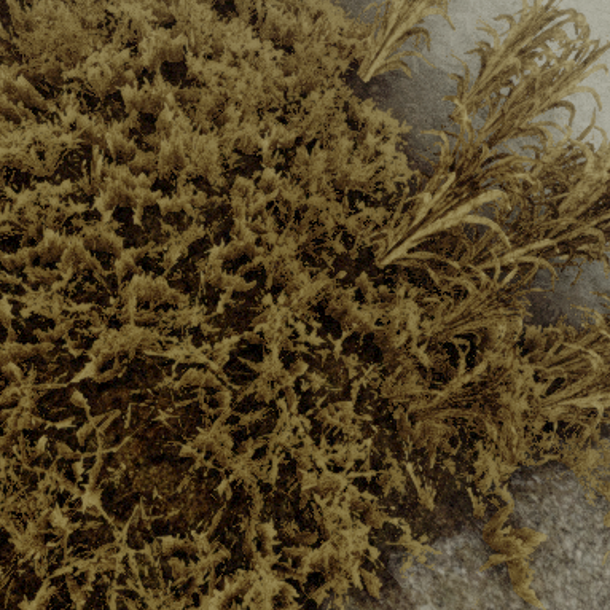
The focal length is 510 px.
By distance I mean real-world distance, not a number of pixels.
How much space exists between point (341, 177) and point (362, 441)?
236 cm

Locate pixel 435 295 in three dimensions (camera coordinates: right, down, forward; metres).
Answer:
(1.12, -0.09, 4.25)

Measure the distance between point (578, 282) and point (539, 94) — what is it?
2171mm

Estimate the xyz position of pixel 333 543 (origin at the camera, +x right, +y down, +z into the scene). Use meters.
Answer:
(0.22, 1.63, 3.74)

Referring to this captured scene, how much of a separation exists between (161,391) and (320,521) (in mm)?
1477

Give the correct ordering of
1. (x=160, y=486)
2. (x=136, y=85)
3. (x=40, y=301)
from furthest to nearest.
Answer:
(x=136, y=85)
(x=160, y=486)
(x=40, y=301)

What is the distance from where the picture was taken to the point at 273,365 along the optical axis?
3.89 meters

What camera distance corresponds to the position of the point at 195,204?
14.5 feet

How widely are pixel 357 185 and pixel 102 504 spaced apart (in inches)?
129

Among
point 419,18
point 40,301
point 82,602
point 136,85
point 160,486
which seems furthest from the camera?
point 419,18

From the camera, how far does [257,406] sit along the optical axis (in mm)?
4082

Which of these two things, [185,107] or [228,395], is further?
[185,107]

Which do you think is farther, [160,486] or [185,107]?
[185,107]

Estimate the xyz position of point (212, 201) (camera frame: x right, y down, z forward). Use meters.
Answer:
(-0.79, -0.92, 4.49)

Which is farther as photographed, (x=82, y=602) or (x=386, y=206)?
(x=386, y=206)

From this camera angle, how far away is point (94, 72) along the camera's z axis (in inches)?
158

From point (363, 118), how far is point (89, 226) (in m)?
2.90

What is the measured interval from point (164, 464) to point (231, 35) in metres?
3.81

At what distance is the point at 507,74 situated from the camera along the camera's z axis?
16.6ft

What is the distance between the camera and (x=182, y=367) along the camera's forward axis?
4.02 meters

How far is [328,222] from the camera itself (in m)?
4.05

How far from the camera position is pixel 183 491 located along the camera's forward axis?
12.4 ft

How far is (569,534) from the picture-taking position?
390 centimetres
